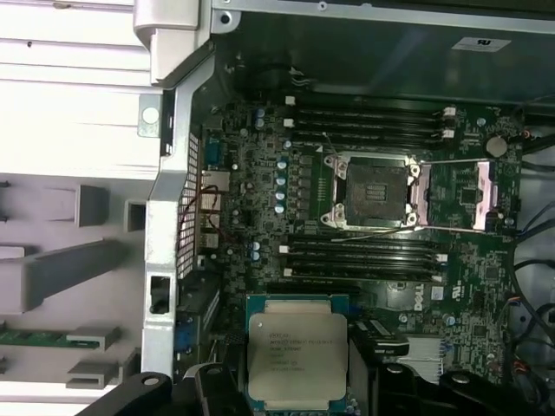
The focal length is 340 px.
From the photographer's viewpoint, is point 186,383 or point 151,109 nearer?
point 186,383

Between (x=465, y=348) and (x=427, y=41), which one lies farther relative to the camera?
(x=465, y=348)

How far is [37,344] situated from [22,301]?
0.153m

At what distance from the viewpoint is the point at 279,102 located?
328mm

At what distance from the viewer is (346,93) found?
0.327 metres

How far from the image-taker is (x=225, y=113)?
32.7 centimetres

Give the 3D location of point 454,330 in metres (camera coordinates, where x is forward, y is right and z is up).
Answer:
(0.339, 0.177, -0.118)

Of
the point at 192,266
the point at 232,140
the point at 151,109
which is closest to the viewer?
the point at 151,109

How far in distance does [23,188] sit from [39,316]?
0.128 metres

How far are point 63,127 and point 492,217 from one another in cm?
42.8

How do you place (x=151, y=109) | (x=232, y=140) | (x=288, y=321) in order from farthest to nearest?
(x=232, y=140)
(x=151, y=109)
(x=288, y=321)

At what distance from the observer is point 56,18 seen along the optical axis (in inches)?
13.22

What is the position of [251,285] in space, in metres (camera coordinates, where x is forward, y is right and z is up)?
(0.332, -0.025, -0.071)

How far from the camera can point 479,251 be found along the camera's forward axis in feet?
1.106

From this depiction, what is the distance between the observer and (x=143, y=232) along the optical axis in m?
0.339

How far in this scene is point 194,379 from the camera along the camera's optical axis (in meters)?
0.106

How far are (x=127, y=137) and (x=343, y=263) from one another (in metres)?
0.248

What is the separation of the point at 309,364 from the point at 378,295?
0.693ft

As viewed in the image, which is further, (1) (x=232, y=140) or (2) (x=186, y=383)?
(1) (x=232, y=140)

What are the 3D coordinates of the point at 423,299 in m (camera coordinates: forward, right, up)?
(0.337, 0.145, -0.086)

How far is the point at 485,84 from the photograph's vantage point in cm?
28.5

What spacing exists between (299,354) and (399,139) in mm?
251

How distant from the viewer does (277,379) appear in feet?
0.471
